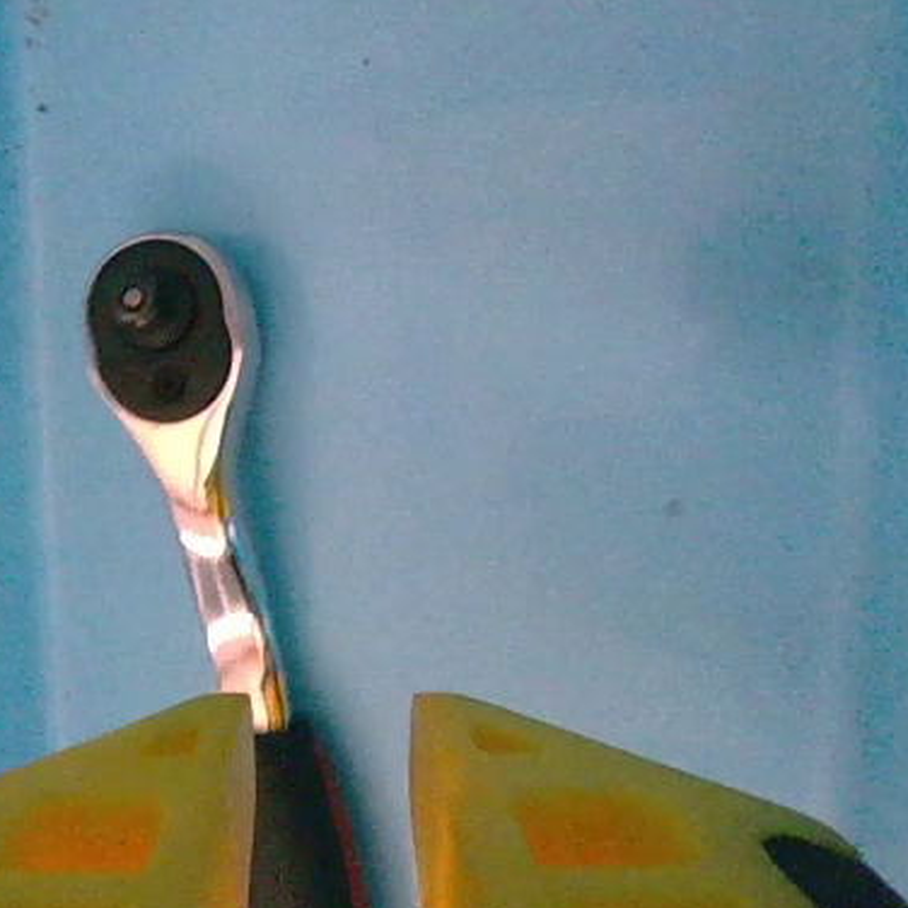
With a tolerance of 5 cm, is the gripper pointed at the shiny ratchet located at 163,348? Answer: Yep
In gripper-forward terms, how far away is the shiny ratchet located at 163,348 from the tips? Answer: Close to 68 mm.
